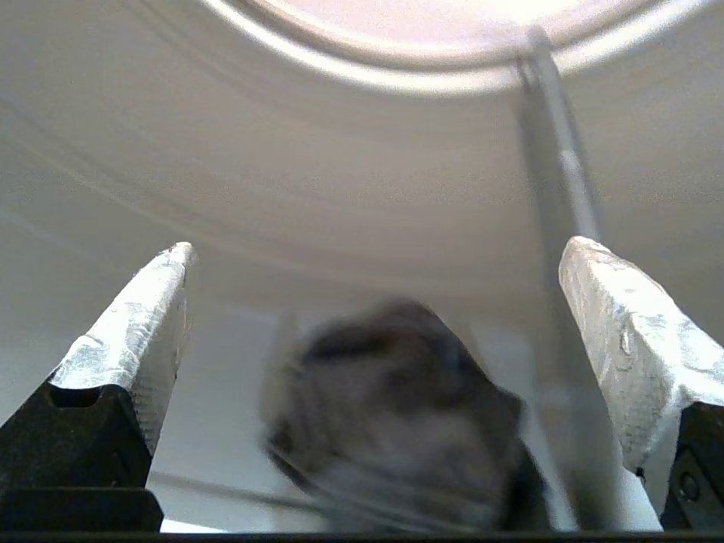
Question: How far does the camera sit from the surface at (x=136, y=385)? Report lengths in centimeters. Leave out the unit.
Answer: 7.7

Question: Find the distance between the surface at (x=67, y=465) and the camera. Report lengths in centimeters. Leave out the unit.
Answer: 6.1

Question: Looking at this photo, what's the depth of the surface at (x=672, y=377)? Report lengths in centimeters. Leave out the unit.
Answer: 7.5

